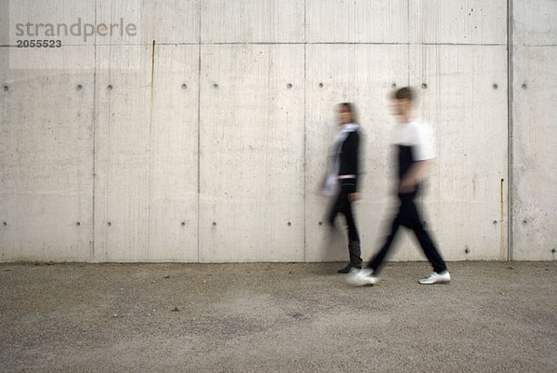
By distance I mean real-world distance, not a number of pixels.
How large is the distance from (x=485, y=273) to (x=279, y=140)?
2825 millimetres

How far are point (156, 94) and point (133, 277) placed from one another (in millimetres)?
2276

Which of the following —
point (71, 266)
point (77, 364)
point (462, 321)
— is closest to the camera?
point (77, 364)

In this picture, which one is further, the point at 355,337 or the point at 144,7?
the point at 144,7

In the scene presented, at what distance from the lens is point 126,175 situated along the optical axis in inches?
197

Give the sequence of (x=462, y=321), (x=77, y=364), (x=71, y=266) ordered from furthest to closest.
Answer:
1. (x=71, y=266)
2. (x=462, y=321)
3. (x=77, y=364)

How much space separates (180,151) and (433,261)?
323 centimetres

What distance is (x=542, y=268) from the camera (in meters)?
4.66

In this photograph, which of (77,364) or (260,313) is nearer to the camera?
(77,364)

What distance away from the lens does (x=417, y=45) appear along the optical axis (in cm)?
499

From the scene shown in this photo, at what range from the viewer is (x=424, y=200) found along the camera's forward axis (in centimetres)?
496

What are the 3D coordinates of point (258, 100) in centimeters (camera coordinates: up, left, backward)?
(108, 25, -498)

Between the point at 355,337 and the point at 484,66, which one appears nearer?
the point at 355,337

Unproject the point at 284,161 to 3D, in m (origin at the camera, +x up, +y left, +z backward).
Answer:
(0.32, -0.08, -4.96)

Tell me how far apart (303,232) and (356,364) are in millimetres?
2674

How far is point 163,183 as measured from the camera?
499 cm

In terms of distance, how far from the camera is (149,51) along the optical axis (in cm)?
501

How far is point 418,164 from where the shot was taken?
3748 millimetres

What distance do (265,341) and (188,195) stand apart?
2.70 metres

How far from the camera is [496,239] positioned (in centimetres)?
499

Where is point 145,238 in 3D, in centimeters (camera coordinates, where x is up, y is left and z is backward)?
(-66, 170, -500)

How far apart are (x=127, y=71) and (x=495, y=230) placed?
5.10 m

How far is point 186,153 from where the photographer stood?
4.98 meters
